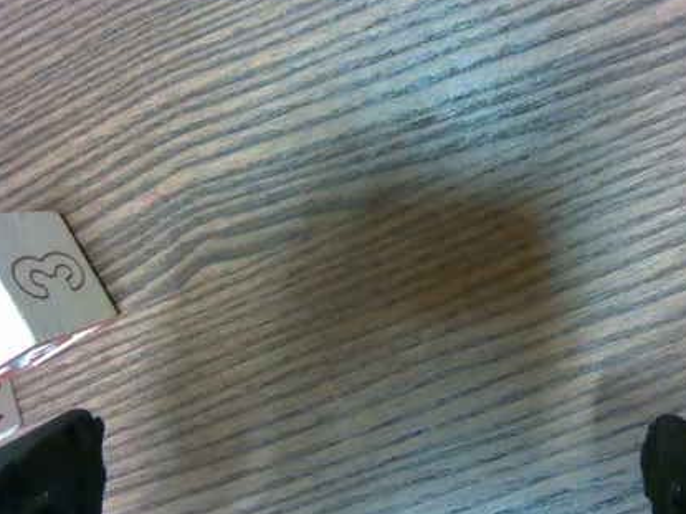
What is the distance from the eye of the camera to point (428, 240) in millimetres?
125

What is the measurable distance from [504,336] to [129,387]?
0.312 ft

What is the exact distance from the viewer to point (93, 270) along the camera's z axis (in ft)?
0.462

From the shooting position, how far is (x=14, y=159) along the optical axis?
0.466ft

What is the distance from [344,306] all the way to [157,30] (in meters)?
0.081

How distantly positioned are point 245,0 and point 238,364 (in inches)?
3.45

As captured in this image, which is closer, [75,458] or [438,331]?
[75,458]

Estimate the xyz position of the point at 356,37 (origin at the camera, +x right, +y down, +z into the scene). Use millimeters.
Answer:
(3, -51, 123)

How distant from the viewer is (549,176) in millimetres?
118

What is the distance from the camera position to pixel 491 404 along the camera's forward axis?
0.412 ft

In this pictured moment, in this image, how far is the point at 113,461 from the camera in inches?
5.72

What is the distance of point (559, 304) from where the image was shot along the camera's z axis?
0.120 meters

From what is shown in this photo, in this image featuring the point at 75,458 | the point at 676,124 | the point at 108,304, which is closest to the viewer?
the point at 75,458

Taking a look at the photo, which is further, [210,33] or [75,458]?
[210,33]

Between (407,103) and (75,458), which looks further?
(407,103)

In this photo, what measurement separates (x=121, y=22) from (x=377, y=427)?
0.117 metres

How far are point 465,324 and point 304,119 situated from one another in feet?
0.201

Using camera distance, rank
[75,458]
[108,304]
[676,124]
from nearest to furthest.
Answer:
1. [75,458]
2. [676,124]
3. [108,304]

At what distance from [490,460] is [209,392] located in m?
0.071

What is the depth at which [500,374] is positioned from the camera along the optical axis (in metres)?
0.124

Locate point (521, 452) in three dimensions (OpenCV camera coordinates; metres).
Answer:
(0.043, 0.046, 0.125)

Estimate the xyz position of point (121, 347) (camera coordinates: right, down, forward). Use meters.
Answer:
(-0.056, 0.023, 0.142)

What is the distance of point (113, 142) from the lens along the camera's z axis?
13.7cm
